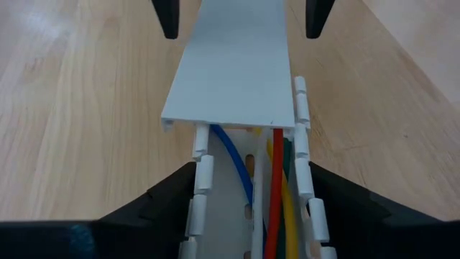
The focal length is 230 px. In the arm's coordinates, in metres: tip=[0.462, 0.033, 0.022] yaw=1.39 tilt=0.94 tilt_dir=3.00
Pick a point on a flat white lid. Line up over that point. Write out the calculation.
Flat white lid: at (231, 65)
Where the gripper would land: (252, 184)
Offset right in the picture ≈ -0.008 m
Offset up in the picture ≈ 0.040 m
Picture right, in the arm's axes = (cos(yaw), sin(yaw)) = (cos(1.39), sin(1.39)) = (0.180, 0.984)
Picture up, in the arm's axes = (-sin(yaw), cos(yaw)) = (-0.984, 0.180)
Move = offset right × picture right + offset up × picture up = -0.008 × (0.180, 0.984) + 0.040 × (-0.984, 0.180) = (-0.041, -0.001) m
Goal = tip + move = (0.462, 0.033) + (-0.041, -0.001) = (0.421, 0.032) m
Distance to move = √((-0.041)² + (-0.001)²) = 0.041 m
Already lined up (within 0.02 m)? 0.041 ≥ 0.02, so no
